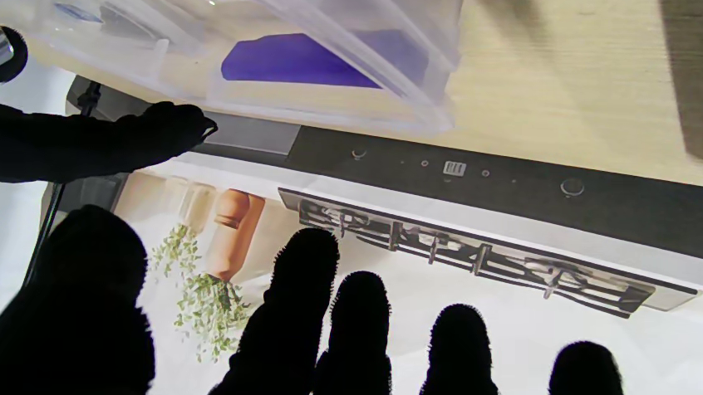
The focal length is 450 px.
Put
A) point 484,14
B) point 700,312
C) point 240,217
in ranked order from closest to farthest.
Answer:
point 484,14 → point 700,312 → point 240,217

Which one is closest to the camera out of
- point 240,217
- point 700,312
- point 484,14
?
point 484,14

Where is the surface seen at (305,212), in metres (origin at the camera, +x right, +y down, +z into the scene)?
(-0.069, 0.021, 0.663)

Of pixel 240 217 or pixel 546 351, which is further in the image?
pixel 240 217

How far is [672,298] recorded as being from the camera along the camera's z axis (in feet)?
1.512

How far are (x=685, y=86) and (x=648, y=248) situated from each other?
273mm

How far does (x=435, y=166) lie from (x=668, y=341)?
28.8cm

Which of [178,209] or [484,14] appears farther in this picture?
[178,209]

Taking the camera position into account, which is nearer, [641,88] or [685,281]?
[641,88]

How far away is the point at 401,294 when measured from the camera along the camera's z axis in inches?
22.83

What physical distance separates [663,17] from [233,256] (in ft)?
1.962

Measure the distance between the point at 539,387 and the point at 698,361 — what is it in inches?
5.41

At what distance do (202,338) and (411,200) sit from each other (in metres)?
0.388

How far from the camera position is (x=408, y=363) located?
550 millimetres

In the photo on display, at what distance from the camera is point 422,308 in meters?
0.563

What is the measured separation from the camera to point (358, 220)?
2.013 ft

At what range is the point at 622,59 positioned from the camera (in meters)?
0.242

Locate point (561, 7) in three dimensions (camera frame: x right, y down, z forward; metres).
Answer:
(0.089, -0.082, 0.209)

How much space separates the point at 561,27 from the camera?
227mm

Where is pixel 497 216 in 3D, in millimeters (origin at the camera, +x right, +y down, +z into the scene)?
(163, 22, 538)

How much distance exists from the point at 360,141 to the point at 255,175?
0.575ft

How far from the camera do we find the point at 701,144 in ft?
1.086

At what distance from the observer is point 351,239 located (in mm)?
629
